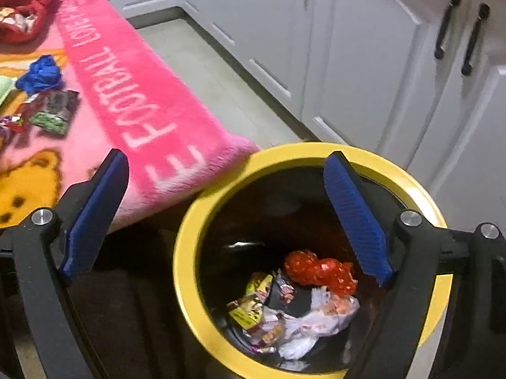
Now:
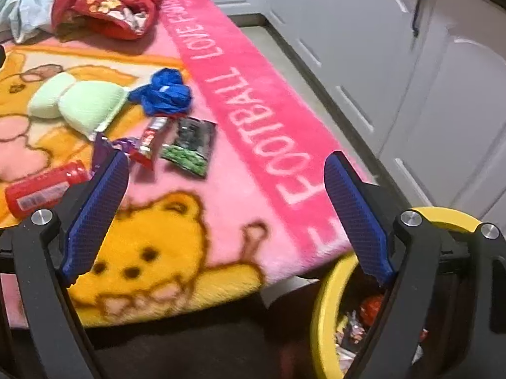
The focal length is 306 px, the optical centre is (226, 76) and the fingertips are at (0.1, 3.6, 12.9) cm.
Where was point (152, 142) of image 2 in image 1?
[23, 113]
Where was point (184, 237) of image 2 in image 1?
[44, 184]
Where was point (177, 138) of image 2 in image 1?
[45, 108]
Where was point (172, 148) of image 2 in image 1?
[38, 115]
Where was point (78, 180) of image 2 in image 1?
out of view
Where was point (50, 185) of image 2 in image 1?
out of view
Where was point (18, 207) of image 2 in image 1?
out of view
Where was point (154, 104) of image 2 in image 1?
[33, 86]
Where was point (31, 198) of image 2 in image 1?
out of view
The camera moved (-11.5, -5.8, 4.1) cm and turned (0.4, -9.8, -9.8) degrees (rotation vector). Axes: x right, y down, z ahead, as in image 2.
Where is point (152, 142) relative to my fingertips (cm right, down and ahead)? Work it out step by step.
Match in image 1: (23, 113)
Lens distortion: too large to triangulate
Depth by eye ≈ 29.8 cm
Right of the camera ≈ -7.5 cm
Down from the camera ≈ 6.6 cm
From the fingertips = (right, down, depth) - fingertips = (-7.5, 6.6, 29.8) - (0.1, 3.6, 12.9) = (-7.6, 3.0, 16.9) cm
Between the fingers? no
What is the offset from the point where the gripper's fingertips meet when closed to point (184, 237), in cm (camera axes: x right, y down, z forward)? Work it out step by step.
Match in image 1: (44, 184)
Lens distortion: too large to triangulate
Depth by eye ≈ 23.5 cm
Right of the camera ≈ -3.6 cm
Down from the camera ≈ 13.8 cm
From the fingertips = (right, down, depth) - fingertips = (-3.6, 13.8, 23.5) - (0.1, 3.6, 12.9) = (-3.7, 10.2, 10.6) cm
Between the fingers? no
